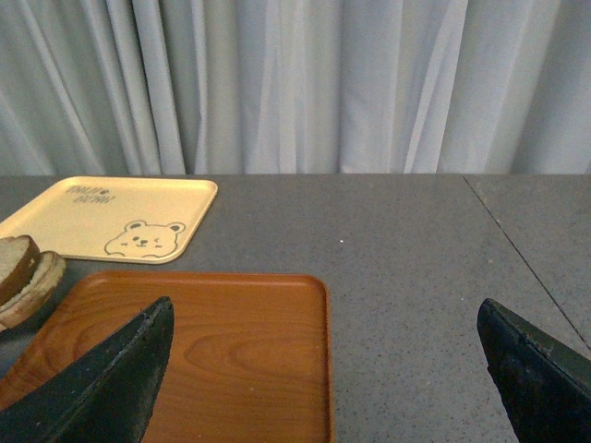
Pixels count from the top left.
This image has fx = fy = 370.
Q: Which way must you shift to be aligned with the top slice seen at column 19, row 253: left or right?
A: Left
Q: How far must the jaws travel forward to reach the level of the top slice seen at column 19, row 253? Roughly is fine. Say it as you would aloud.
A: Two hundred thirty-seven millimetres
